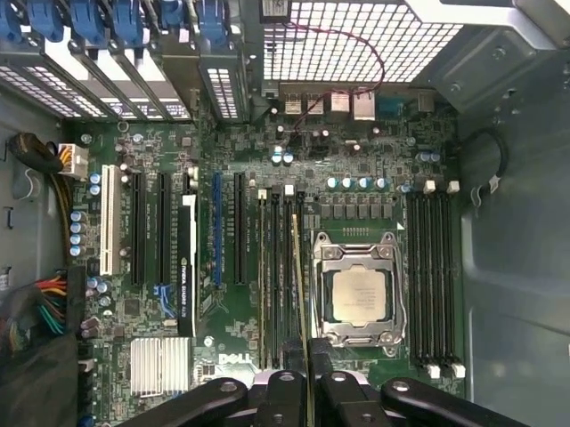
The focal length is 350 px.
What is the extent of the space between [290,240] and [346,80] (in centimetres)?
13.1

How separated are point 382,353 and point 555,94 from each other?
217 mm

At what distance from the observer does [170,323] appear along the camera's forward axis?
281 mm

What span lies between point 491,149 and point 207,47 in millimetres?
212

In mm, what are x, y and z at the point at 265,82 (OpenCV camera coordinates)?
(-13, -102, 262)

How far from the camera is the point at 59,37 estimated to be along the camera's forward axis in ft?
0.584

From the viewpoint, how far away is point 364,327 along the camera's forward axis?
28.5 centimetres

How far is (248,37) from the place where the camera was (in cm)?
20.4

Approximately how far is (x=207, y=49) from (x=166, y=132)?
12.3 centimetres

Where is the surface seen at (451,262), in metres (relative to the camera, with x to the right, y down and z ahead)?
(0.142, 0.037, 0.295)

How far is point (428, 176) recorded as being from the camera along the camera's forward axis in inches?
11.63

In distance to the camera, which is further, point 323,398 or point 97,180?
point 97,180

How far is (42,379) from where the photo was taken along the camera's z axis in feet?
0.704

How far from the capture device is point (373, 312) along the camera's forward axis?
28.5 cm

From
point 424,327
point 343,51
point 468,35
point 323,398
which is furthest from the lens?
point 424,327

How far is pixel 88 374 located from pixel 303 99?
0.277 metres

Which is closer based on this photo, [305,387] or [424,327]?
[305,387]

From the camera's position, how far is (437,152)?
0.303 m

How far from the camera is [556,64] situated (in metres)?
0.181

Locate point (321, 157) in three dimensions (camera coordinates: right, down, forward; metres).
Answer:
(0.032, -0.052, 0.297)

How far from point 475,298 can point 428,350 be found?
5.7cm

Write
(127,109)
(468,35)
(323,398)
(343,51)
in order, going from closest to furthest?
(323,398)
(468,35)
(343,51)
(127,109)

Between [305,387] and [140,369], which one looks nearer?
[305,387]
